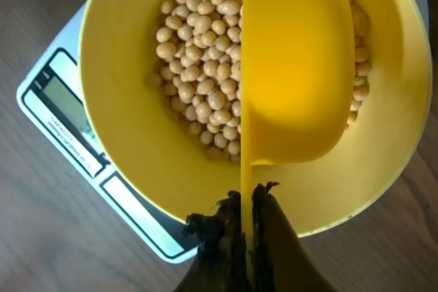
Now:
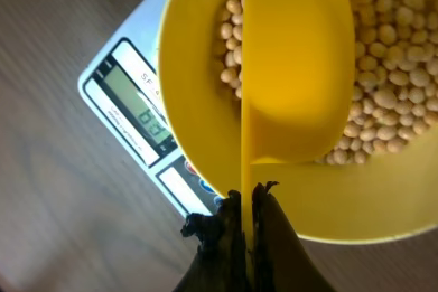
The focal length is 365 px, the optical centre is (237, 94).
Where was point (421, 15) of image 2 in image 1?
hidden
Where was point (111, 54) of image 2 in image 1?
[48, 64]
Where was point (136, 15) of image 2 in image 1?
[71, 25]
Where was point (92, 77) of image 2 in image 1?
[30, 88]
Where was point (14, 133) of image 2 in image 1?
out of view
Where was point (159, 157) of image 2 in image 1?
[102, 166]
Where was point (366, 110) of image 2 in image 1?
hidden
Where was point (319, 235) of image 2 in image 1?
hidden
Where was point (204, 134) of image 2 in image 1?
[132, 142]
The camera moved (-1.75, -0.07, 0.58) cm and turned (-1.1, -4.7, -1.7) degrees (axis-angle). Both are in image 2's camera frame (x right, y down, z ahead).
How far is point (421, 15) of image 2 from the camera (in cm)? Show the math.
In image 1: hidden, so can't triangulate
Depth by eye ≈ 13.4 cm
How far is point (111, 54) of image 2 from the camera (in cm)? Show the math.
In image 1: (48, 64)
Lens distortion: small
Without the rotation = (48, 64) rotated by (1.1, 4.7, 1.7) degrees = (85, 53)
Parallax in x = 85 − 111 = -26 px
Pixels from centre = 85 − 237 = -152 px
Depth = (focal length × move right − pixels from centre × move ahead) ÷ parallax = (365 × (-1.75) − (-152) × 0.58) ÷ (-26) = (-638.75 − (-88.16)) ÷ (-26) = -550.59 ÷ (-26) = 21.2 cm
